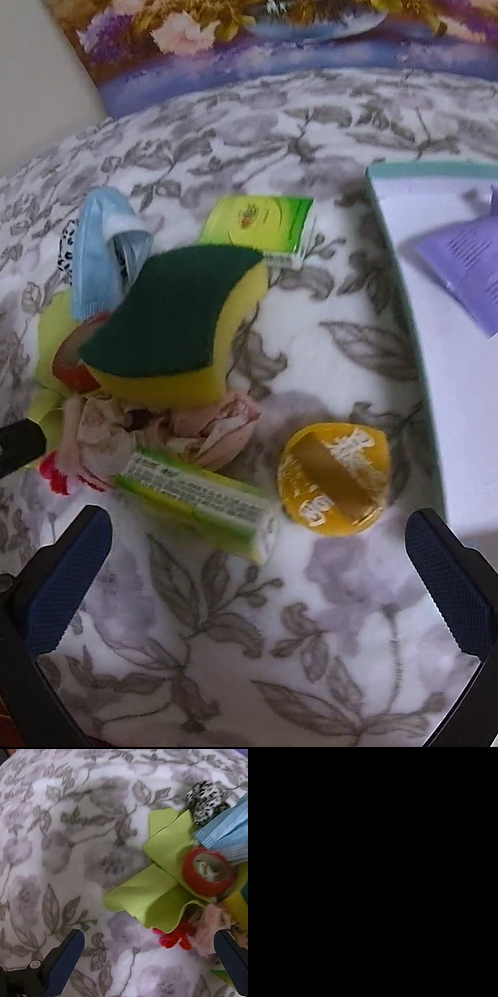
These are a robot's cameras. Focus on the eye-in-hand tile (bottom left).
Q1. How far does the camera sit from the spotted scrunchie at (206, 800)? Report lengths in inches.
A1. About 6.1in.

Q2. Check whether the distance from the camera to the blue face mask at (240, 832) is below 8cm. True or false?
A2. false

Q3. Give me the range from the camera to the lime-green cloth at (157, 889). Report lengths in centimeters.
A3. About 15.4cm.

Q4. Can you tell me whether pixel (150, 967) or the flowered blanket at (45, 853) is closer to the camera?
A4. Pixel (150, 967), by the look of it.

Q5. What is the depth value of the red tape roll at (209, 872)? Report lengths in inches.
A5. 6.4in from the camera.

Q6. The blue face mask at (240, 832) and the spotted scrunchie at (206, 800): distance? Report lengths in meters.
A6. That's roughly 0.055m.

